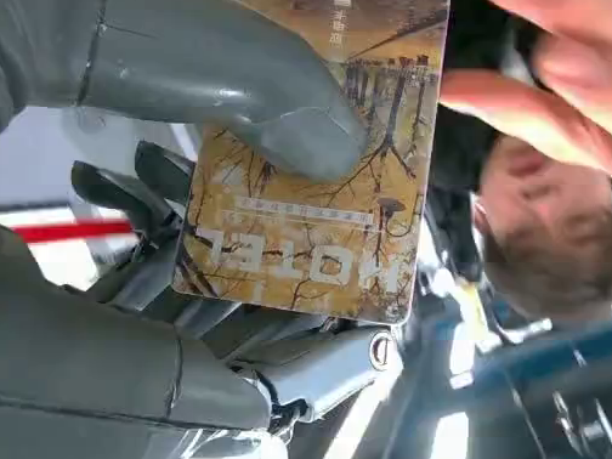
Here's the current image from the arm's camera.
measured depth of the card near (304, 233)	12.2 centimetres
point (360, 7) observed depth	12.6 centimetres
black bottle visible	Nope
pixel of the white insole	No white insole in this image
